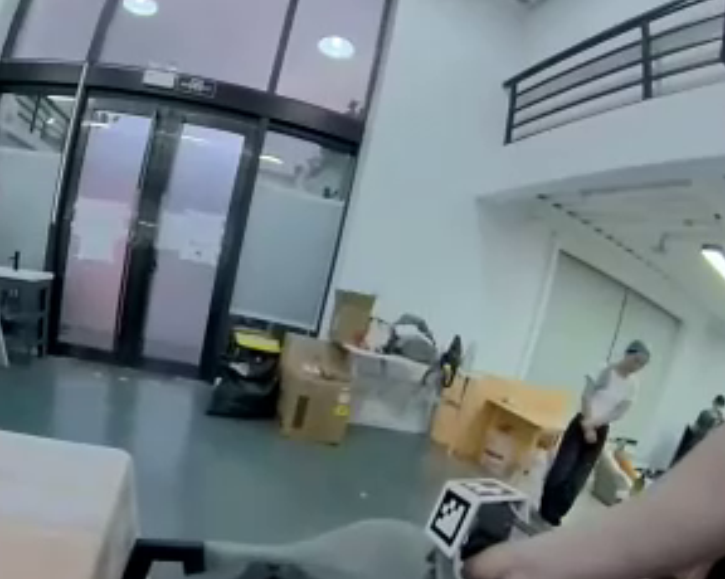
Between the surface at (240, 91) and the surface at (532, 331), the more distant from the lens is the surface at (532, 331).
The surface at (537, 434) sits 3.39 m from the camera.
The surface at (532, 331) and the surface at (240, 91) are 3.76 m apart.
In this image, the depth of the surface at (461, 308) is roughly 3.85 m.
The surface at (358, 96) sits 3.70 m from the camera.
Seen from the camera, the surface at (474, 106) lies at a depth of 3.81 m.
From where the picture was taken, the surface at (474, 124) is about 3.81 m away.
